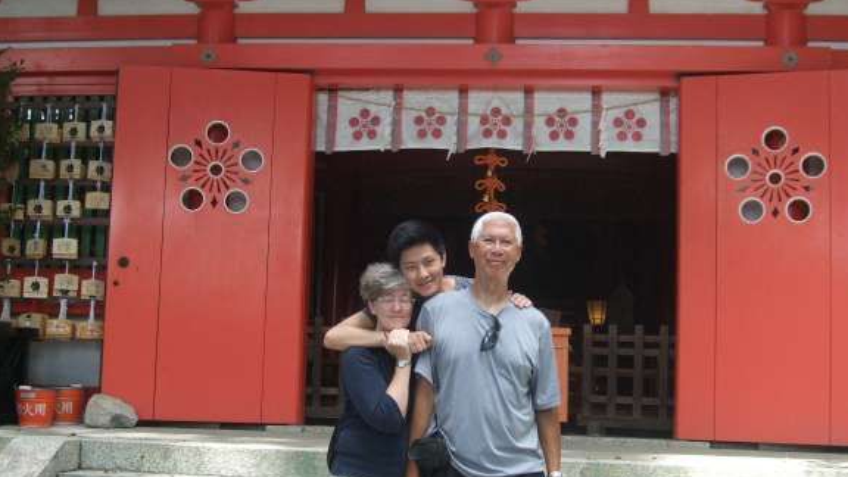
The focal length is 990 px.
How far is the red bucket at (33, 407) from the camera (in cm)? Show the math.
Edge pixels: (35, 386), (35, 428)
Actual span ≈ 25.8 cm
Span in the image = 428 - 386 = 42 px
Depth = focal length * actual span / span in the image = 990 * 25.8 / 42 = 608.1 cm
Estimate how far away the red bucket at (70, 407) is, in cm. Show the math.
Edge pixels: (70, 385), (70, 425)
Actual span ≈ 25.2 cm
Span in the image = 425 - 385 = 40 px
Depth = focal length * actual span / span in the image = 990 * 25.2 / 40 = 623.7 cm
